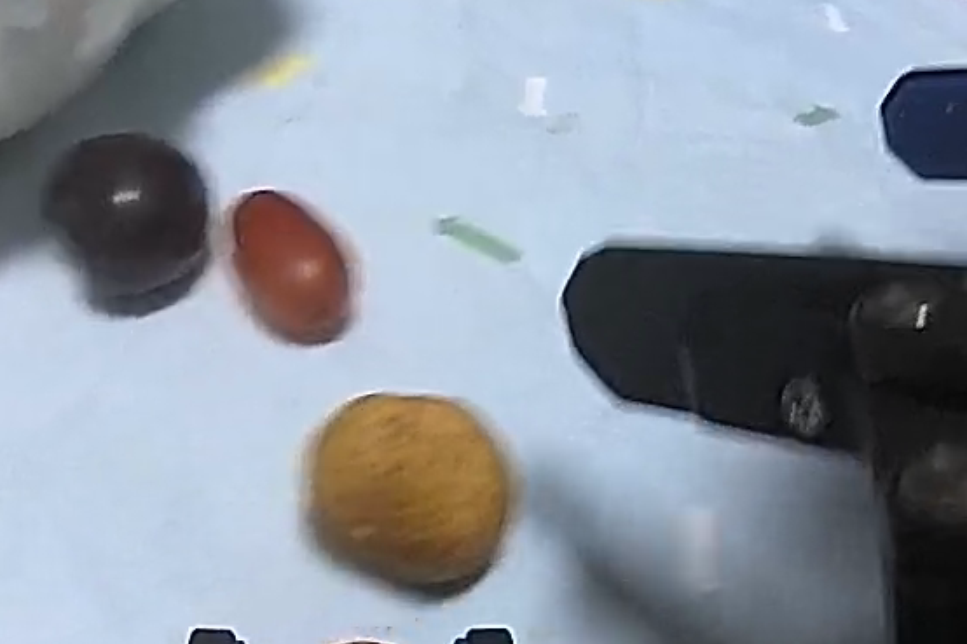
> If the glossy red oval fruit at pixel (287,262) were pushed a little toward the right edge of the frame, would it get farther from the centre?
1) no 2) yes
1) no
> Does hugging the right side of the frame give less or more clearance from the glossy red oval fruit at pixel (287,262) than hugging the left side?
1) more 2) less
1) more
